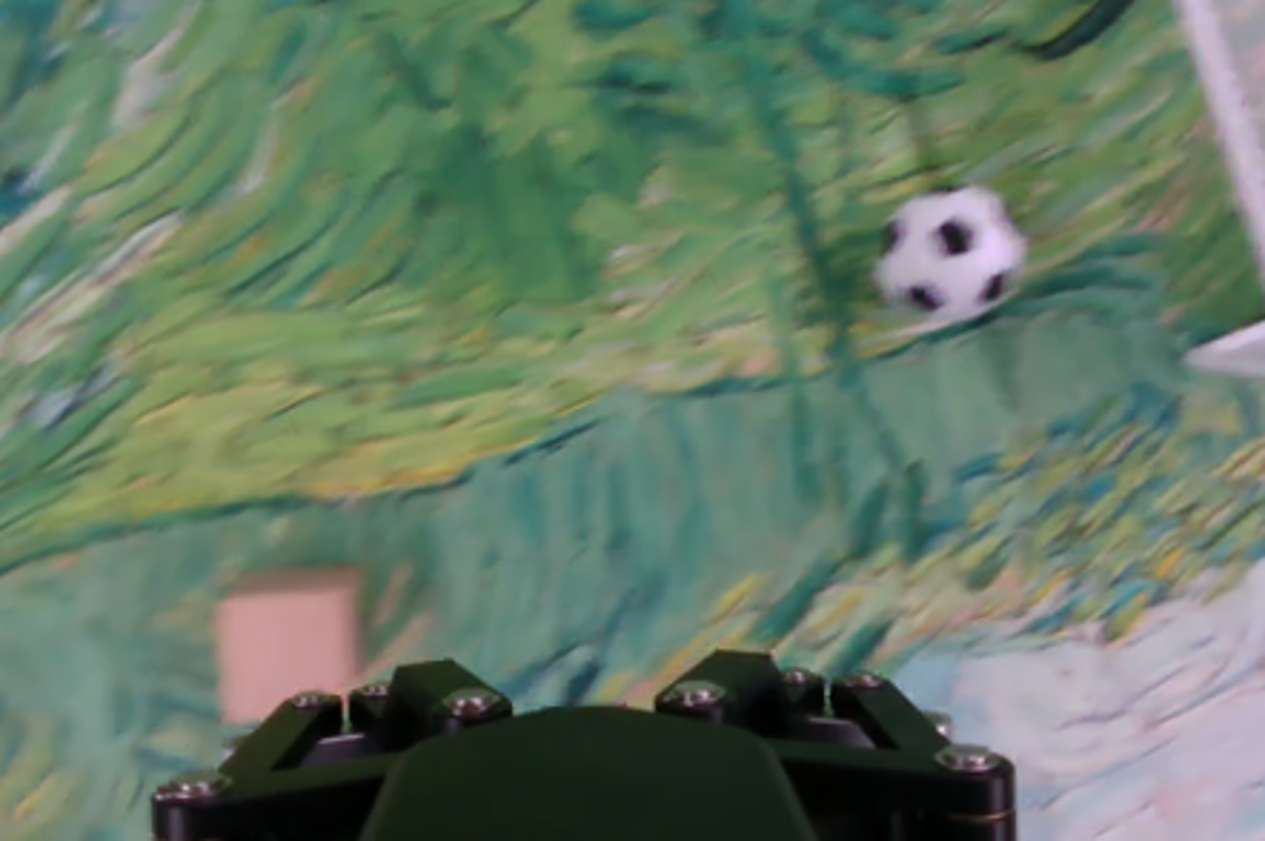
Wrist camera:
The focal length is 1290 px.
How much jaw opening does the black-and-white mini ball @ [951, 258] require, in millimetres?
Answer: about 37 mm
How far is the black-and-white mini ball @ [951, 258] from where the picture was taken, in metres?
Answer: about 0.326 m
